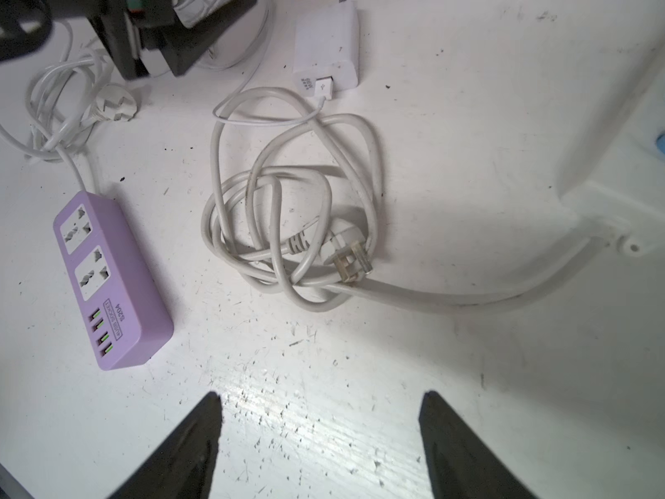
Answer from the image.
Would the white power strip at (638, 173) need a longer hook than the thin USB lead at (324, 87) to pull it in to the camera?
Answer: no
Shifting my gaze from the white power strip at (638, 173) to the thin USB lead at (324, 87) in this shot, do my eyes move right or left?
Answer: left
If the gripper and the white power strip at (638, 173) were listed in the camera's left-to-right order, would the white power strip at (638, 173) come first?
Answer: no
Sorting objects by depth in ascending order, with depth measured from the camera, which comes first, the thin USB lead at (324, 87) or the white power strip at (638, 173)?
Answer: the white power strip
